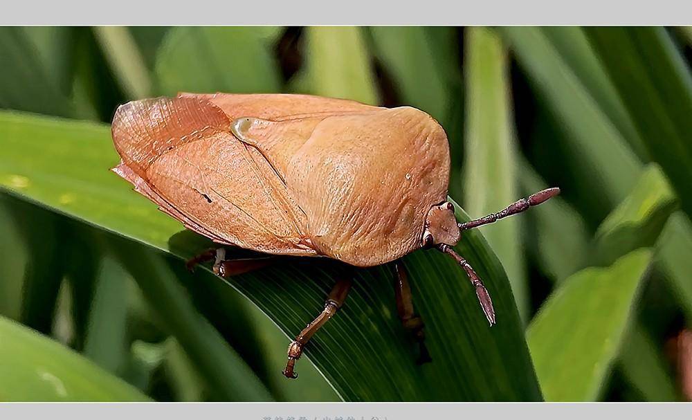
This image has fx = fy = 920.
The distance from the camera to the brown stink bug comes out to 7 centimetres.
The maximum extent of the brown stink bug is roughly 3 centimetres.
